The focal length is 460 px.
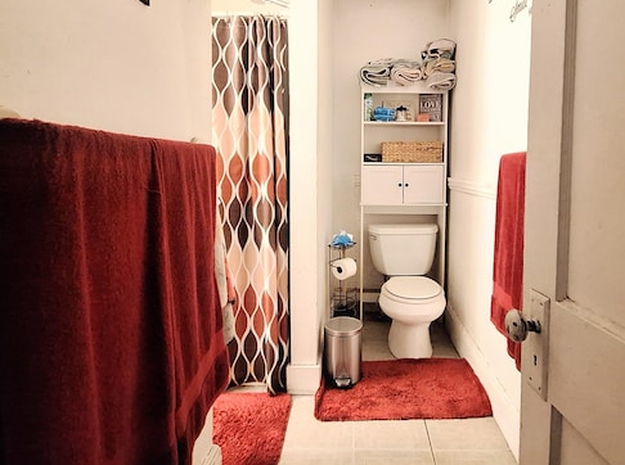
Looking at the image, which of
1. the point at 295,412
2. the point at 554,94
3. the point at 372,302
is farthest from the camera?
the point at 372,302

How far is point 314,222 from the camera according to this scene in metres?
2.38

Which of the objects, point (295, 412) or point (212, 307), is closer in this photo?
point (212, 307)

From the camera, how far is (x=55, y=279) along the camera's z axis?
555 millimetres

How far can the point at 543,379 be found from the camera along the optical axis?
2.56ft

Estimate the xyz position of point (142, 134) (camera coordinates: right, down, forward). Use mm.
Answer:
(-389, -224, 1042)

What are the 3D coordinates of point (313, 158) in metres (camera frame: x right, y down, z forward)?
(0.00, -0.38, 2.35)

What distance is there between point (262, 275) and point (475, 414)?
1.21 m

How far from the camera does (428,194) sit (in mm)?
3315

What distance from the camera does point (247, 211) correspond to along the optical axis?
7.75 ft

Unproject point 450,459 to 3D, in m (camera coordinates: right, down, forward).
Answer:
(0.56, 0.92, 1.89)

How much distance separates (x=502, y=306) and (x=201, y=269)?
991 millimetres

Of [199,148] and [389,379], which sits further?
[389,379]

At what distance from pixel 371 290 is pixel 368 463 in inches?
74.0

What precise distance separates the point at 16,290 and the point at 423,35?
3.51m

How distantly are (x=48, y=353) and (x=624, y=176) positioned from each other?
74cm

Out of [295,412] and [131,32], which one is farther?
[295,412]

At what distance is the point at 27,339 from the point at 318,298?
2.02 m

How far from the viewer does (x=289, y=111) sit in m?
2.35

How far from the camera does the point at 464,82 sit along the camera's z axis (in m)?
2.92

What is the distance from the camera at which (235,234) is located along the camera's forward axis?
236 cm

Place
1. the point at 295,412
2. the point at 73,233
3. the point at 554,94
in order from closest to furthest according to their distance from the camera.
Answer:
the point at 73,233, the point at 554,94, the point at 295,412

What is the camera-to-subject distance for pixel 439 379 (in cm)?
254
